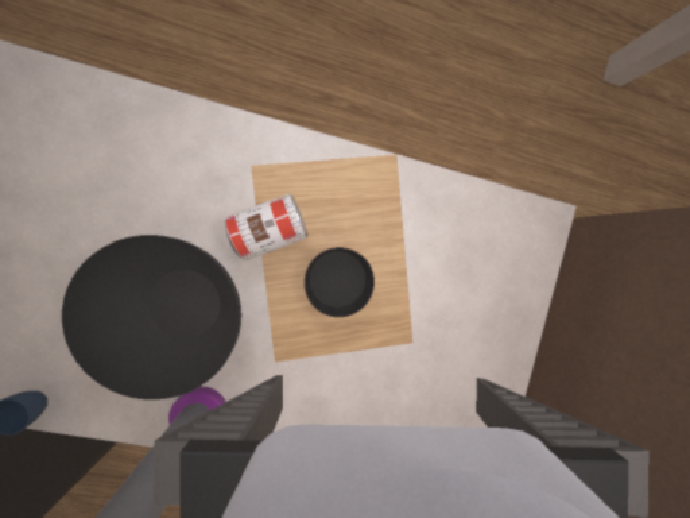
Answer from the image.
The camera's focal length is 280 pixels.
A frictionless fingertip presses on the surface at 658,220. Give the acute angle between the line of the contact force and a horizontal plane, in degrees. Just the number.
0
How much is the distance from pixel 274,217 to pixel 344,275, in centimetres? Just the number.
15.9
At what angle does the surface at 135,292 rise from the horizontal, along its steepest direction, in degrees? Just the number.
44
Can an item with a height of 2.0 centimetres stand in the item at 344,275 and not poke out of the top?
yes
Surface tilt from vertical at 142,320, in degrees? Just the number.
48
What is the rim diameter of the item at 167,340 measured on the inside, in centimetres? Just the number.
22.6
